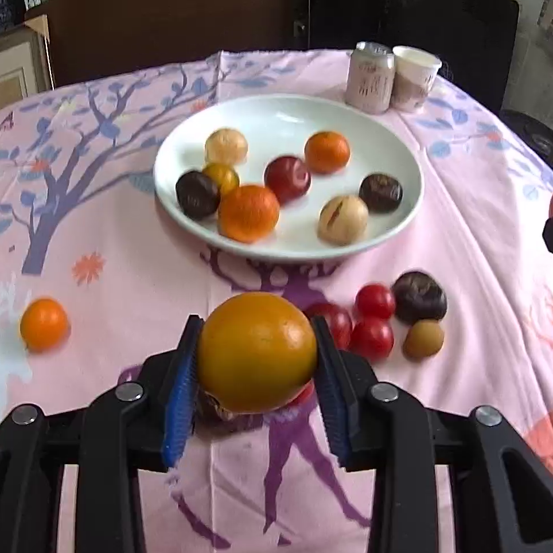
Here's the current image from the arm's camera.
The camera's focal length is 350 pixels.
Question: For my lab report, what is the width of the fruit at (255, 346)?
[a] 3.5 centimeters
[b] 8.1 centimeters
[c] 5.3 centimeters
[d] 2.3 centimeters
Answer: a

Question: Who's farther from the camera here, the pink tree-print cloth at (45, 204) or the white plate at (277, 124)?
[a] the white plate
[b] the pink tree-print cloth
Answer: a

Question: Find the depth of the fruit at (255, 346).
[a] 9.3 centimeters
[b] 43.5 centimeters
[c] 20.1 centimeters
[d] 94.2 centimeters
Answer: a

